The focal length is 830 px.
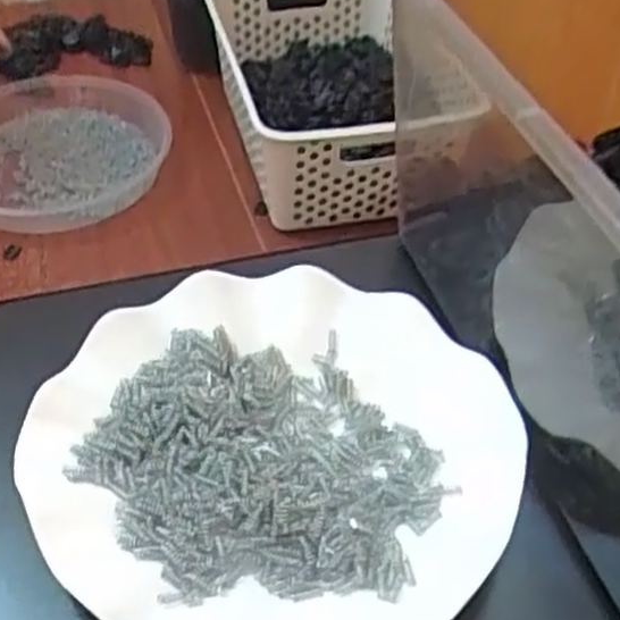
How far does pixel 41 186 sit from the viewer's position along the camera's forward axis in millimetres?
825

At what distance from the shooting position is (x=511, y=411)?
1.092 feet

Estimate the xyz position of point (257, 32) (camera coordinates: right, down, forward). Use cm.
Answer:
(-6.1, -31.8, 97.7)

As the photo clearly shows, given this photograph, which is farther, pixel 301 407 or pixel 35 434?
pixel 301 407

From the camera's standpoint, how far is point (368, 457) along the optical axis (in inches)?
13.12

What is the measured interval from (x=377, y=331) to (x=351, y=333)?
0.47 inches

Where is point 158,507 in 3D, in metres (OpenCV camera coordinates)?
(-0.057, 0.074, 0.307)

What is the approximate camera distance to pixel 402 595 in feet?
0.933

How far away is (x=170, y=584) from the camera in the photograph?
28.3 centimetres

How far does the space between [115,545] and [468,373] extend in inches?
6.19

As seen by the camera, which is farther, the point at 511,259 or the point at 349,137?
the point at 349,137

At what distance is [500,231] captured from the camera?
1.339 feet

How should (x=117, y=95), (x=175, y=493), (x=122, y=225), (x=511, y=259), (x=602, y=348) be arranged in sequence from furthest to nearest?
(x=117, y=95) > (x=122, y=225) > (x=511, y=259) > (x=602, y=348) > (x=175, y=493)

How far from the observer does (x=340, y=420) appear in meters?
0.349

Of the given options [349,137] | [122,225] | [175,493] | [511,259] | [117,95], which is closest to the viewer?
[175,493]

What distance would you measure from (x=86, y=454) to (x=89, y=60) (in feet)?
2.617

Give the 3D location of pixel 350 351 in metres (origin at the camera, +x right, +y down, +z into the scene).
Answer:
(0.018, 0.019, 0.371)

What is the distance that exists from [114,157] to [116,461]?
598 millimetres

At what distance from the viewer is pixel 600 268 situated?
387 mm

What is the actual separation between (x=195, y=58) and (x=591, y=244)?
0.763m

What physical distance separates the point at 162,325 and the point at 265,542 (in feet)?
0.366

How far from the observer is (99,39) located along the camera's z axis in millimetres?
1101

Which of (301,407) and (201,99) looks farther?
(201,99)
